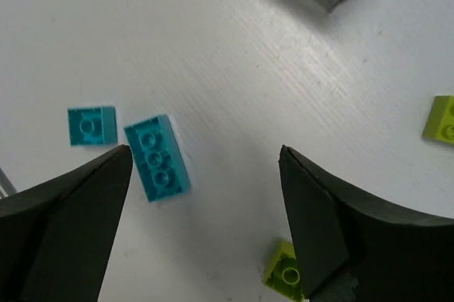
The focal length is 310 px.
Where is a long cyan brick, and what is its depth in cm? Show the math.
Pixel: (156, 157)
Opposite edges: (144, 120), (171, 197)
Size in the image = sqrt((171 - 144)^2 + (197 - 120)^2) = 82 px
Physical size ≈ 6.5 cm
Depth = focal length * physical size / size in the image = 310 * 6.5 / 82 = 24.6 cm
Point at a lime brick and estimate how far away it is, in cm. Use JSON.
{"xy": [285, 272], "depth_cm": 23.1}
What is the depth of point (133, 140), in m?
0.249
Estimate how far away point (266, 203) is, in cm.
25.1
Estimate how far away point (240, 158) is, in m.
0.252
